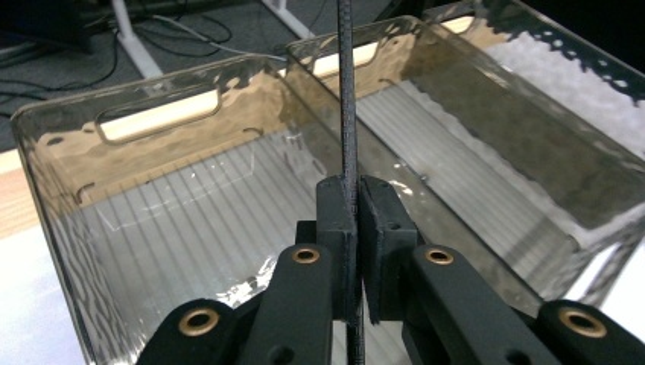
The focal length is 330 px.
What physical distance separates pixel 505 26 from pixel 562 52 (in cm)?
7.6

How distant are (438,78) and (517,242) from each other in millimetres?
182

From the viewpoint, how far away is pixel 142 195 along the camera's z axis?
0.243 meters

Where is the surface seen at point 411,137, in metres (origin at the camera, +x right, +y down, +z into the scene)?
(0.090, -0.045, 0.334)

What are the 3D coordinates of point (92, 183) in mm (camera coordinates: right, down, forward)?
(-167, 0, 237)

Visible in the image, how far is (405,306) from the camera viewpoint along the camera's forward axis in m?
0.077

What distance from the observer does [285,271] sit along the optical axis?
0.066 m

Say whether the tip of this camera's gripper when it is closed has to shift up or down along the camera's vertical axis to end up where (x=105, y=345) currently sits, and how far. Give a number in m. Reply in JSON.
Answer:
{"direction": "down", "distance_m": 0.063}

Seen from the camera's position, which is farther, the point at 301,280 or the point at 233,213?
the point at 233,213

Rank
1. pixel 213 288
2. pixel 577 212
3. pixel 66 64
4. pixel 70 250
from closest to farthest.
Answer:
pixel 70 250 < pixel 213 288 < pixel 577 212 < pixel 66 64

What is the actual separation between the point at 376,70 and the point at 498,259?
248mm

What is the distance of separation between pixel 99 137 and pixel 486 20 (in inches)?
18.68

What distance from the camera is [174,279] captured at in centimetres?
21.2

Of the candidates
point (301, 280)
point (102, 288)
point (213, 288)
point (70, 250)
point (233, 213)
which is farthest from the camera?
point (233, 213)

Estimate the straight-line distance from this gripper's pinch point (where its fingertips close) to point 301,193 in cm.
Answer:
15.6

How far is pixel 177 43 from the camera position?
1.436m

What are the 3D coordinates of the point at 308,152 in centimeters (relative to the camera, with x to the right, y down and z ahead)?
(-1.1, -2.2, 24.7)

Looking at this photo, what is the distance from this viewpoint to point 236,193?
257mm

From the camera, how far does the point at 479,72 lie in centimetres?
31.1

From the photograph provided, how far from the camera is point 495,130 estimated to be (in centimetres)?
32.2

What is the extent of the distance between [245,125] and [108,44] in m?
1.429

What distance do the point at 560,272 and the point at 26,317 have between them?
0.372 meters

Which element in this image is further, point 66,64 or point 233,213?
point 66,64

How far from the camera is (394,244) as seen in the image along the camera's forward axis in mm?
77

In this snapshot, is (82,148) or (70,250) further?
(82,148)

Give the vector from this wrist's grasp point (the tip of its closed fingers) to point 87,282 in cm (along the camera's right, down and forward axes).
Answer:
(-12.4, 4.1, 4.5)

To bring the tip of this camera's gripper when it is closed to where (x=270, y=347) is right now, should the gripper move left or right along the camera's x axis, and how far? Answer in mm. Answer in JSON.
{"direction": "left", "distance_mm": 17}
